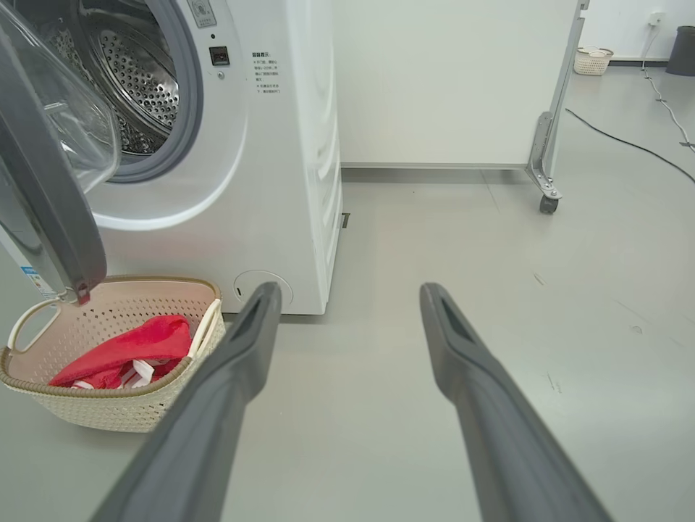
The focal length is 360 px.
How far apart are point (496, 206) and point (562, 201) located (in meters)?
0.183

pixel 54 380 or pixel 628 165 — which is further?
pixel 628 165

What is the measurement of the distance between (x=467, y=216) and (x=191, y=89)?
713 millimetres

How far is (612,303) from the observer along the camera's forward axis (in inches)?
26.11

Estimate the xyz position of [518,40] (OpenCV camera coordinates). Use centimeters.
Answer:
(39.4, -50.9, 82.1)

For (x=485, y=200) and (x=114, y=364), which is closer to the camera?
(x=114, y=364)

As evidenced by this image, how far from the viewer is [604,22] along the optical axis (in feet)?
6.916

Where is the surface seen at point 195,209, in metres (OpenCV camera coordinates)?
(-0.225, -0.075, 0.516)

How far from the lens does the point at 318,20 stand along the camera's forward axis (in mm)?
498

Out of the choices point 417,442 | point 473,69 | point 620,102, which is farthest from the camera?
point 620,102

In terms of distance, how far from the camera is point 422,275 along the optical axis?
0.747 meters

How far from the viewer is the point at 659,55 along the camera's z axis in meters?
2.158

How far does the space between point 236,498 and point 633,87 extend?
8.086 ft

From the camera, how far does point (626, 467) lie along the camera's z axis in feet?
1.435

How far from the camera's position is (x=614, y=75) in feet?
6.674

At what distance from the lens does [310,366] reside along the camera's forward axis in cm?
57.5

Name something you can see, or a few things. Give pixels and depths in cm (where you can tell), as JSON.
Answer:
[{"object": "dark bin", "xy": [691, 50], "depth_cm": 196.6}, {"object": "washing machine door", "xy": [28, 167]}, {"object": "steel perforated drum", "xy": [133, 80], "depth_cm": 69.1}]

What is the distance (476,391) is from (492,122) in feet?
3.354
